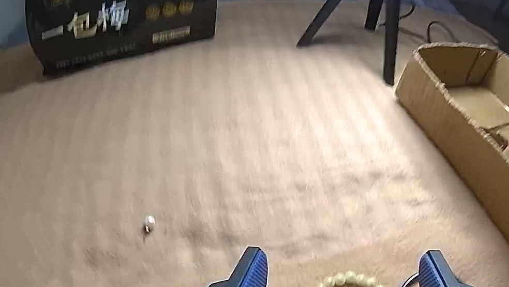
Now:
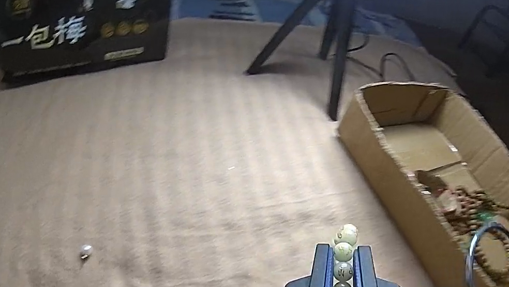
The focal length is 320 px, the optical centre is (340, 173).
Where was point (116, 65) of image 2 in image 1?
[164, 46]
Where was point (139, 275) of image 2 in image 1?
[208, 243]
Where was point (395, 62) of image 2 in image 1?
[440, 30]
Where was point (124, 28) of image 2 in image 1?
[170, 9]
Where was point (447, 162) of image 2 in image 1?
[504, 122]
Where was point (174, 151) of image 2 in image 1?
[235, 120]
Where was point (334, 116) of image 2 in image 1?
[391, 81]
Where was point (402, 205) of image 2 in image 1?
[470, 159]
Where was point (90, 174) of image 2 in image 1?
[149, 149]
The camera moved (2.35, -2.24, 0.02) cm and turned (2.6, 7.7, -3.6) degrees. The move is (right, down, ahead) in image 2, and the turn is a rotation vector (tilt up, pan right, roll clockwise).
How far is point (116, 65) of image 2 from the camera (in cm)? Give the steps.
Match in image 1: (164, 46)
Lens distortion: too large to triangulate
Depth ≈ 29.1 cm
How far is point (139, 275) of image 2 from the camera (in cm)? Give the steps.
Match in image 1: (208, 243)
Lens distortion: too large to triangulate
Depth ≈ 18.4 cm
